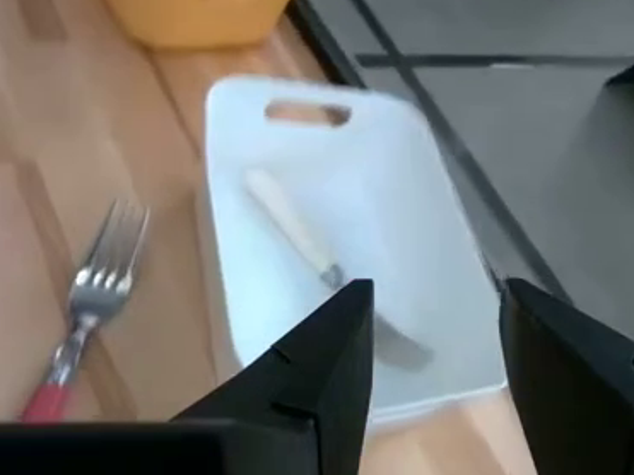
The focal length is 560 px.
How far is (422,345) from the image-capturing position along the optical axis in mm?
332

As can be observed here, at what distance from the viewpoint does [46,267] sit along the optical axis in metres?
0.311

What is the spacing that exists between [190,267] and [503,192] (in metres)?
1.632

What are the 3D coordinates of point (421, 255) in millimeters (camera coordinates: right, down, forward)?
(67, 11, 348)

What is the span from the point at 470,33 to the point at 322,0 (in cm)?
70.1

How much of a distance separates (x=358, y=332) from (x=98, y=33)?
15.86 inches

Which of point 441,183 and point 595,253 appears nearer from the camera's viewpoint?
point 441,183

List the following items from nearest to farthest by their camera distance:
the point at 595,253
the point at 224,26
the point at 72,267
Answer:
the point at 72,267 < the point at 224,26 < the point at 595,253

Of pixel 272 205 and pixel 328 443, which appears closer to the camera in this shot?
pixel 328 443

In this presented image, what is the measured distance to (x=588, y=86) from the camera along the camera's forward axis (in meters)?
2.425

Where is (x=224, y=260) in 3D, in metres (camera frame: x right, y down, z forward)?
(-0.044, 0.011, 0.281)

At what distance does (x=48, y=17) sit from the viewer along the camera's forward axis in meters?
0.407

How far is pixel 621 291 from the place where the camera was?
1720 millimetres

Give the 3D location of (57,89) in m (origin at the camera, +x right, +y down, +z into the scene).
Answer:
(-0.164, -0.095, 0.376)

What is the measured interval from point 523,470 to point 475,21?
7.966 feet

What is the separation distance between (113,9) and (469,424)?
373 mm

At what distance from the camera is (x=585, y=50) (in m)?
2.611

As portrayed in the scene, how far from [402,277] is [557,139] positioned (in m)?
1.995

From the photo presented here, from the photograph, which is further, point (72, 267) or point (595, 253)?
point (595, 253)

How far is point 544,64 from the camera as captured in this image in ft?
7.846

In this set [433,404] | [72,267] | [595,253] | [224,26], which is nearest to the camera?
[433,404]

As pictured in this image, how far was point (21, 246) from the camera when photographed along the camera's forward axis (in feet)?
1.023

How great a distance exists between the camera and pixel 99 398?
0.283 m
